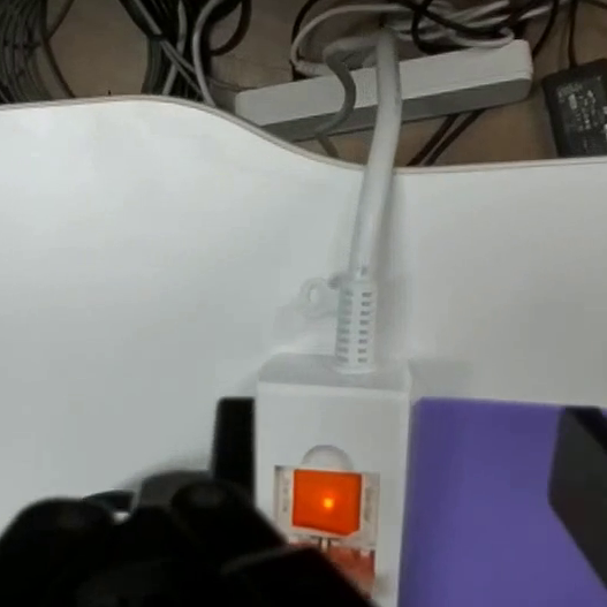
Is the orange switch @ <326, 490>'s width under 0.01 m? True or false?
False
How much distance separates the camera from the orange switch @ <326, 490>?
0.268 m, roughly.
